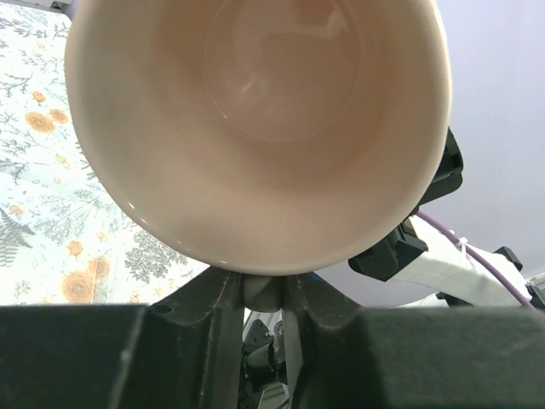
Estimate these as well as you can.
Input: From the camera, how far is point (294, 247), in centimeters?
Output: 10.1 cm.
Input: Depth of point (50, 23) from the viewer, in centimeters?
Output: 63.3 cm.
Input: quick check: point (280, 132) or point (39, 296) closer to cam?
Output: Point (280, 132).
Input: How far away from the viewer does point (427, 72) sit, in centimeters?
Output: 7.7 cm.
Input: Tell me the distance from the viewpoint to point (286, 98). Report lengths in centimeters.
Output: 12.6 cm.
